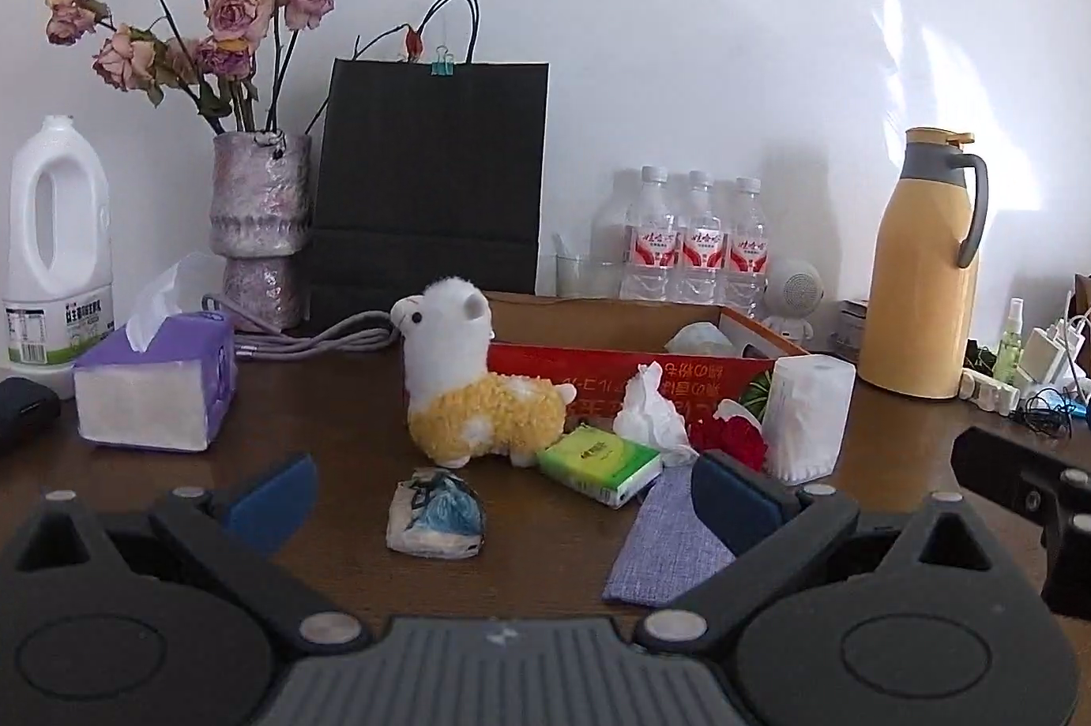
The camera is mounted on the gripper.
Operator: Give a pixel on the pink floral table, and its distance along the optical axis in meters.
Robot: Not found.
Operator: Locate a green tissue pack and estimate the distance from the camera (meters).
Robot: (599, 462), 0.346 metres
